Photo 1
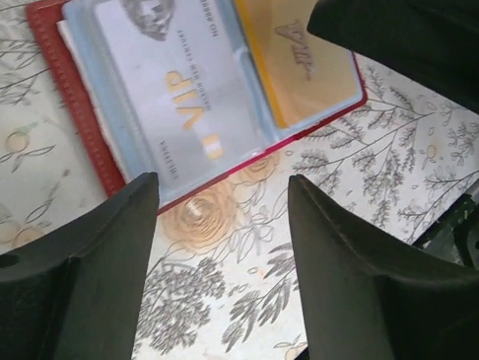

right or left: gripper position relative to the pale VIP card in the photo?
right
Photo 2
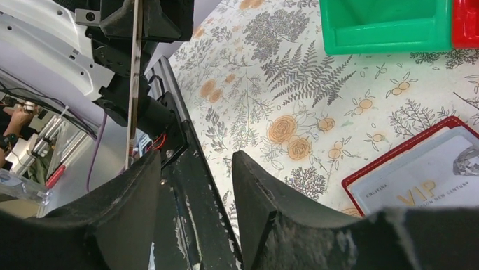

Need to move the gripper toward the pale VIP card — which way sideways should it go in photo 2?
right
